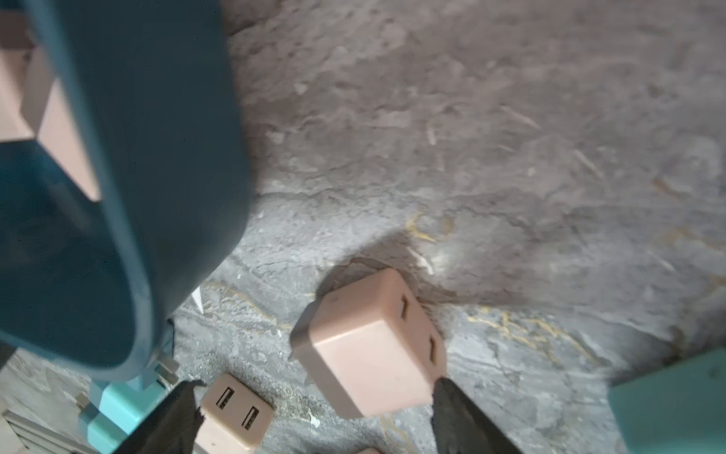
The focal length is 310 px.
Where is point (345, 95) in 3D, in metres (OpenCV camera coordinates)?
(-0.006, -0.041, 0.103)

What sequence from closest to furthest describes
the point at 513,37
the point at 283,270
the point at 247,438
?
the point at 513,37
the point at 283,270
the point at 247,438

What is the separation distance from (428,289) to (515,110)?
63mm

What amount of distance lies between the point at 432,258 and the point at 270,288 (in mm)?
78

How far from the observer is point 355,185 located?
0.114 meters

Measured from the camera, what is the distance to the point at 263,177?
0.124m

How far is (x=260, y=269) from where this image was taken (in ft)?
0.473

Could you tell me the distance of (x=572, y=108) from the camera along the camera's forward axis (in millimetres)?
90

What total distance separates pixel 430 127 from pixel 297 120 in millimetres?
46

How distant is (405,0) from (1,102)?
16.0cm

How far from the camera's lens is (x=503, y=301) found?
0.116 meters

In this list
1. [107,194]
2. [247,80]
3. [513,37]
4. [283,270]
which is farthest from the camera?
[283,270]

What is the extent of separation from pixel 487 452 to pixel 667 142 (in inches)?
3.23

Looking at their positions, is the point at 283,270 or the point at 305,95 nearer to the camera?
the point at 305,95

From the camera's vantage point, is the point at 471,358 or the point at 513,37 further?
the point at 471,358

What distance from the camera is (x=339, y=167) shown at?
0.113 m

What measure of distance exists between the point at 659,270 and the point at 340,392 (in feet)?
0.342

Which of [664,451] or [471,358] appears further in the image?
[471,358]

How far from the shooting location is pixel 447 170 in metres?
0.104

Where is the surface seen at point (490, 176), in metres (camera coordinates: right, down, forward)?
(0.038, -0.014, 0.101)

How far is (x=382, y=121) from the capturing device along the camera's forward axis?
10.3cm

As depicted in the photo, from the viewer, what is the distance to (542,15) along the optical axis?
8.3 cm

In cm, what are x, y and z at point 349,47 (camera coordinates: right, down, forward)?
(-0.5, -5.2, 9.7)
